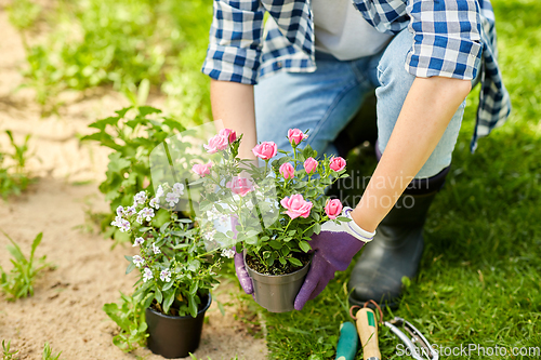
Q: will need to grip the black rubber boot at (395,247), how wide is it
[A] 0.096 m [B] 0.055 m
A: A
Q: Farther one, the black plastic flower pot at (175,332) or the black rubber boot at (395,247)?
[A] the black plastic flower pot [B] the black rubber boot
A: B
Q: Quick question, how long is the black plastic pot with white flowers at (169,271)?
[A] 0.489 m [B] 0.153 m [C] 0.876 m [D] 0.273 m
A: D
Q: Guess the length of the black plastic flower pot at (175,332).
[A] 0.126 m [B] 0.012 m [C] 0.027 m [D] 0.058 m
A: A
